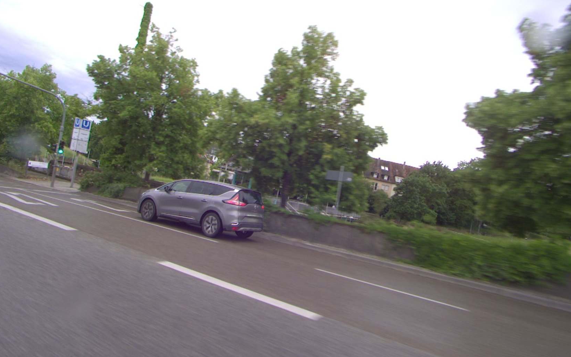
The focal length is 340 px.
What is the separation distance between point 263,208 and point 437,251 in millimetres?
5201

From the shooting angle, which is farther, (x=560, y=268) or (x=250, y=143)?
(x=250, y=143)

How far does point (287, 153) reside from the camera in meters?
15.1

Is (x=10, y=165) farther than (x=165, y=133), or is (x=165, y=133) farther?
(x=10, y=165)

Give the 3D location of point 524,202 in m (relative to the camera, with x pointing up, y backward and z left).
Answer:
(-0.63, -9.48, -6.52)

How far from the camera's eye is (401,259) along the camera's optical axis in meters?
10.6

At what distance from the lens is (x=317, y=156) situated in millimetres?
14483

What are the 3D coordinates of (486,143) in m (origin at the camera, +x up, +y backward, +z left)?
(1.02, -10.56, -6.09)

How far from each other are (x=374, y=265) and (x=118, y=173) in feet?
55.1

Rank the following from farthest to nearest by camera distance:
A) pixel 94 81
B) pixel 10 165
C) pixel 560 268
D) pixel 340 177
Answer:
pixel 10 165 > pixel 94 81 > pixel 340 177 > pixel 560 268

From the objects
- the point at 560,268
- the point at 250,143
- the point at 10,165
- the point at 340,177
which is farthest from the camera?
the point at 10,165

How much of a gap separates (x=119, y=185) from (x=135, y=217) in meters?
7.65

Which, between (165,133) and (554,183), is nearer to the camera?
(554,183)

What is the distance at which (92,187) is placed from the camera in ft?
64.3

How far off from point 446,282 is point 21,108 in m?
33.6

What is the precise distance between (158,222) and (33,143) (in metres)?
23.0

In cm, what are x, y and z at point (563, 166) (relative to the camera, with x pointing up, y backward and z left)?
(29, -884, -701)

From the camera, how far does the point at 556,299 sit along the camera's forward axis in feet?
27.6

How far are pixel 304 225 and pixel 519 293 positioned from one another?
6.51 meters

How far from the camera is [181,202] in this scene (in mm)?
10795

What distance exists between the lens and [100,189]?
18.8 metres

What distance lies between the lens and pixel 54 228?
23.9 feet

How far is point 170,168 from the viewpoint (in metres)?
18.1
